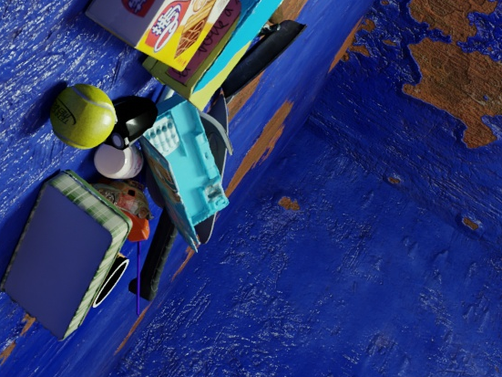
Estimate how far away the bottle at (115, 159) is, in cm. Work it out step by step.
Opposite edges: (93, 161), (144, 161)
Real span parallel to the image plane ~ 7.0 cm
Span in the image = 144 - 93 = 51 px
Focal length ~ 840 px
Depth = focal length * real span / span in the image = 840 * 7.0 / 51 = 115.3 cm
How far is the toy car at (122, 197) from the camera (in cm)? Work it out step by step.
Opposite edges: (93, 184), (150, 210)
Real span parallel to the image plane ~ 8.7 cm
Span in the image = sqrt((150 - 93)**2 + (210 - 184)**2) = 63 px
Depth = focal length * real span / span in the image = 840 * 8.7 / 63 = 116.0 cm
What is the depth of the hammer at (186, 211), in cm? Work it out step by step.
Opposite edges: (161, 102), (151, 300)
Real span parallel to the image plane ~ 31.9 cm
Span in the image = sqrt((161 - 151)**2 + (300 - 102)**2) = 198 px
Depth = focal length * real span / span in the image = 840 * 31.9 / 198 = 135.3 cm
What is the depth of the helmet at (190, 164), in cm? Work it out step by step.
Opposite edges: (158, 103), (205, 241)
Real span parallel to the image plane ~ 24.7 cm
Span in the image = sqrt((205 - 158)**2 + (241 - 103)**2) = 146 px
Depth = focal length * real span / span in the image = 840 * 24.7 / 146 = 142.1 cm
